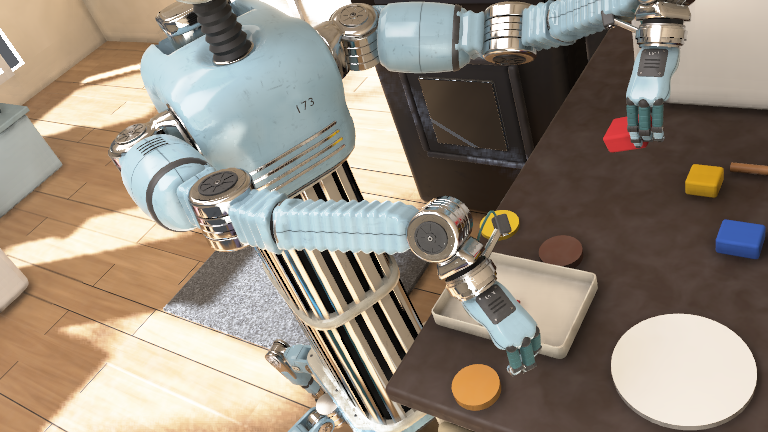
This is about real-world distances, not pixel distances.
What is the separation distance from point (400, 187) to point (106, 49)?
3.06m

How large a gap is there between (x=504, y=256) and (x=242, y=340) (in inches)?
58.66

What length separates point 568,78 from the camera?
1986 mm

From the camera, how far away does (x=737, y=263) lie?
1.06 metres

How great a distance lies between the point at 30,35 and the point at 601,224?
14.620ft

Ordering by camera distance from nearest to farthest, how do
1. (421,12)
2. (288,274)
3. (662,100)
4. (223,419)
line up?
1. (662,100)
2. (421,12)
3. (288,274)
4. (223,419)

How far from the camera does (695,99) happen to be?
1.34 meters

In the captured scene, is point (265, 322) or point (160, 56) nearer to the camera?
point (160, 56)

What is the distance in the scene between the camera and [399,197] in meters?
2.78

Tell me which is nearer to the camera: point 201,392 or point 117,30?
point 201,392

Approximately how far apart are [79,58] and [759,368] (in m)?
4.89

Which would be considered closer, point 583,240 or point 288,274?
point 583,240

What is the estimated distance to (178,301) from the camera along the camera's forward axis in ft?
8.76

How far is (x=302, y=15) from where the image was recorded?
149.23 inches

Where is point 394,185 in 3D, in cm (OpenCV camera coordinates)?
(4.2, -12.1, 284.1)

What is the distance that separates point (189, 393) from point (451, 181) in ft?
3.71

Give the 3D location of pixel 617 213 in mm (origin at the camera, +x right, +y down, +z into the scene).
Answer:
(395, -4, 1211)

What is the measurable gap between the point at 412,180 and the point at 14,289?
5.658ft

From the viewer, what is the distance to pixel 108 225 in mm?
3245

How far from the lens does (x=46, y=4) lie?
4650 mm

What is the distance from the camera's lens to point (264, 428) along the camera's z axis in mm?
2148

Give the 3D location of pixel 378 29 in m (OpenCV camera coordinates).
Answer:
(-0.010, -0.328, 1.258)

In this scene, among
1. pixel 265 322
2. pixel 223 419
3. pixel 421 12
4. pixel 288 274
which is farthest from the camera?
pixel 265 322
